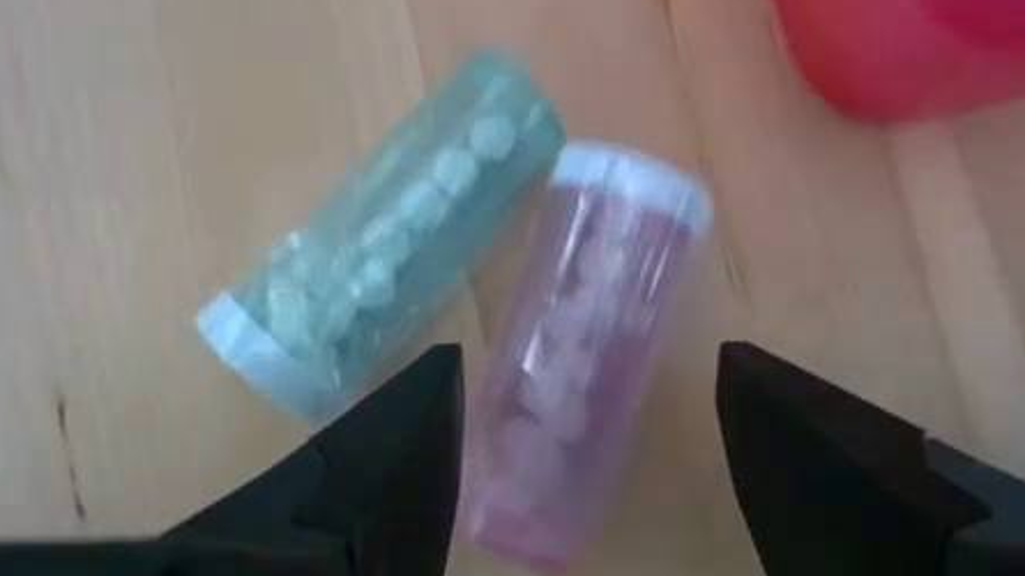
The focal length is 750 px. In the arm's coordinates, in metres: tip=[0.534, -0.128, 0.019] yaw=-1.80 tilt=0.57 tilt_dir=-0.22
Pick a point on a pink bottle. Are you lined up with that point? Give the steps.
Pink bottle: at (625, 222)
Going straight down, the gripper lands at: (601, 384)
Offset right in the image ≈ 0.005 m
Offset up in the image ≈ 0.025 m
Image right, in the arm's axes = (cos(yaw), sin(yaw)) = (cos(-1.80), sin(-1.80)) = (-0.227, -0.974)
Image up, in the arm's axes = (-sin(yaw), cos(yaw)) = (0.974, -0.227)
Move = offset right × image right + offset up × image up = 0.005 × (-0.227, -0.974) + 0.025 × (0.974, -0.227) = (0.023, -0.011) m
Goal = tip + move = (0.534, -0.128) + (0.023, -0.011) = (0.557, -0.139) m
Distance to move = √(0.023² + (-0.011)²) = 0.025 m
Lined up (within 0.02 m)? 0.025 ≥ 0.02, so no
